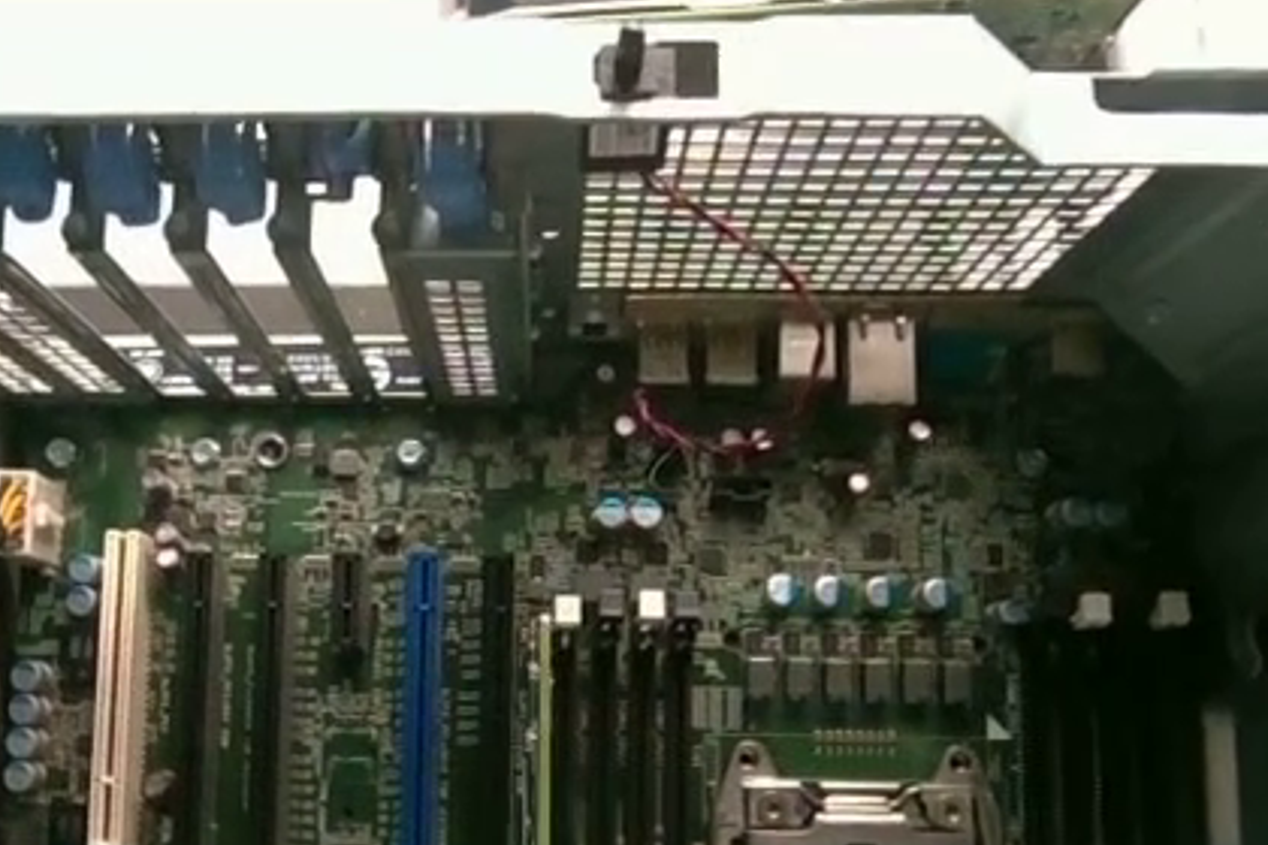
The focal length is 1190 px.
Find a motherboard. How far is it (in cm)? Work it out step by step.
Position in the image: (617, 695)
Edge pixels: (10, 787), (1027, 758)
Span in the image = √((1027 − 10)² + (787 − 758)²) = 1017 px
Real span ≈ 27.1 cm
Distance = focal length × real span ÷ span in the image = 1190 × 27.1 ÷ 1017 = 31.7 cm
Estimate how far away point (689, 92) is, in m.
0.184
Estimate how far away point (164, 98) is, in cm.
18.7
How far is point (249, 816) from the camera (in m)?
0.320
